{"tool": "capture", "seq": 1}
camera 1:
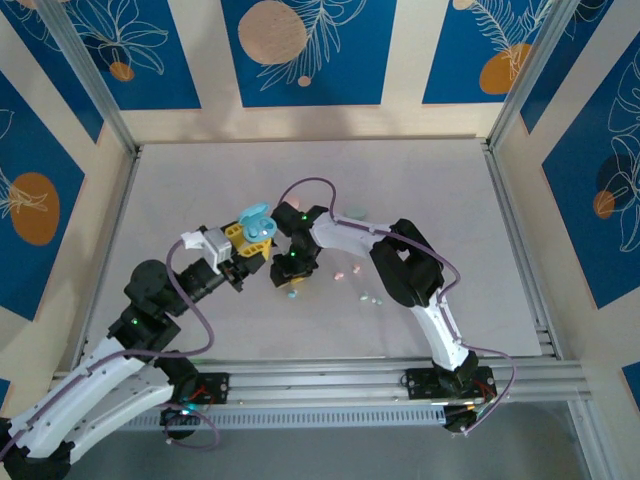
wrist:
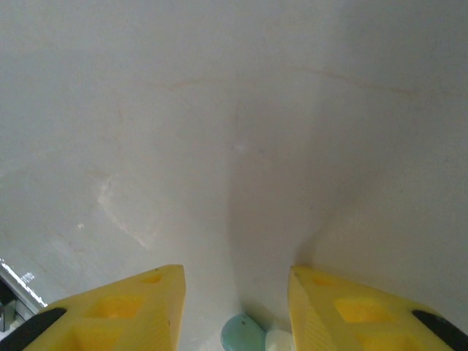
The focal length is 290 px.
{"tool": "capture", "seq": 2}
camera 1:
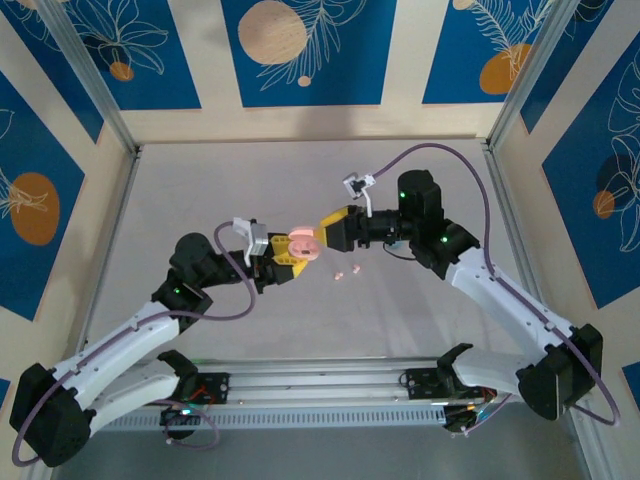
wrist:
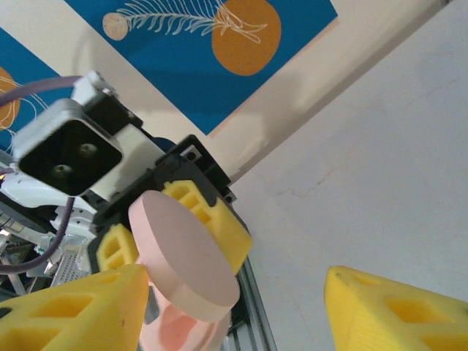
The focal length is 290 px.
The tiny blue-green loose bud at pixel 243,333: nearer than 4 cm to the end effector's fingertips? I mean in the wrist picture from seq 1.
yes
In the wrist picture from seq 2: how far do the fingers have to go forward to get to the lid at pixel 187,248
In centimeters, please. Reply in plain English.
Close to 1.5 cm.
